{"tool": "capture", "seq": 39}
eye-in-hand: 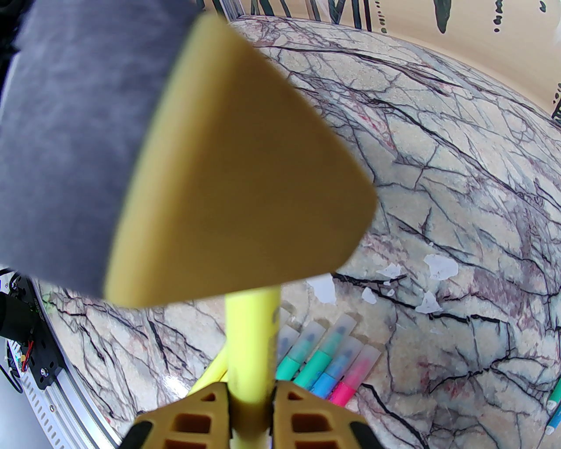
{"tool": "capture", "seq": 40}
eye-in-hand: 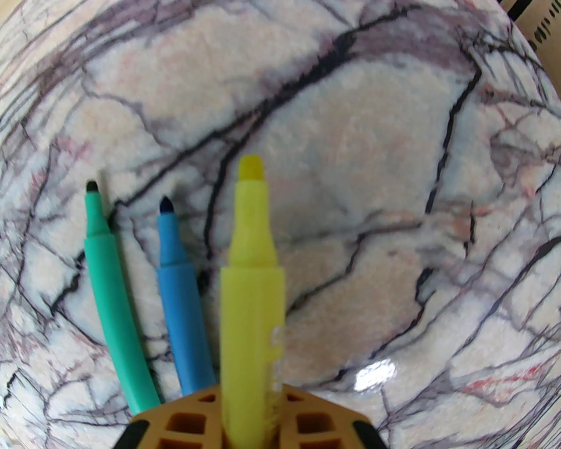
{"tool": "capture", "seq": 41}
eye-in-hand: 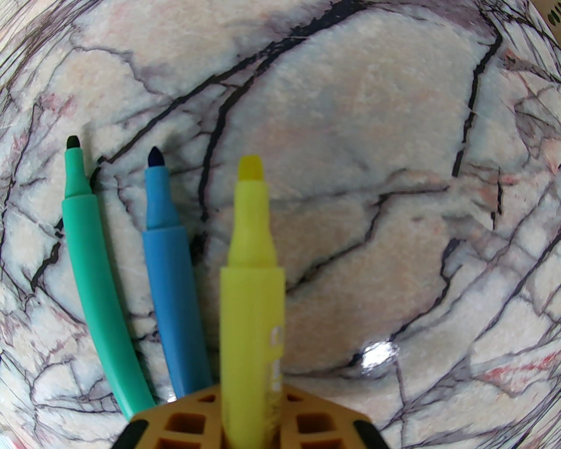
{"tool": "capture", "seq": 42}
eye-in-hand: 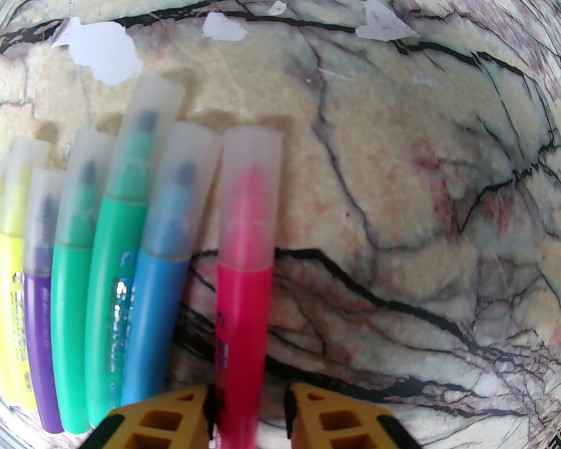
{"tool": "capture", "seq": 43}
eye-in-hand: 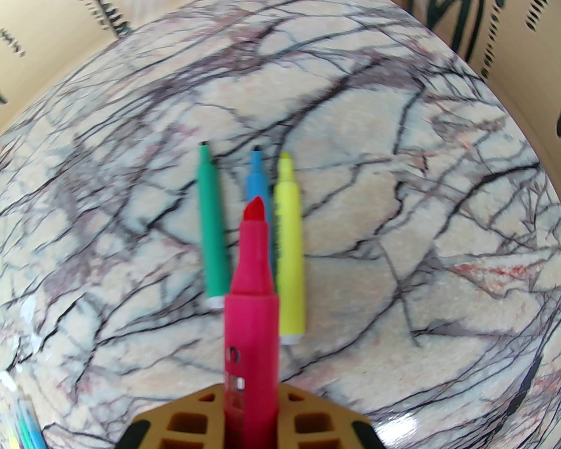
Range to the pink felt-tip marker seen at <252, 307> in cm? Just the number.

6.2

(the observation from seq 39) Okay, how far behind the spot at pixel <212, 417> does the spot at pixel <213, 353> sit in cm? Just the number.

17.8

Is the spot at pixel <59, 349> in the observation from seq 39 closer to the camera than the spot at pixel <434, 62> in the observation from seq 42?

No

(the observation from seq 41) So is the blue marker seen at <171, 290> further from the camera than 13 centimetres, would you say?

No

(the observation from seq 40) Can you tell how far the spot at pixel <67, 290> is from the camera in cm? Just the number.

12.6

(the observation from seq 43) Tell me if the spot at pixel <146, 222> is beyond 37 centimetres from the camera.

No

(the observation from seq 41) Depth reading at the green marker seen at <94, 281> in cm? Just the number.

9.2

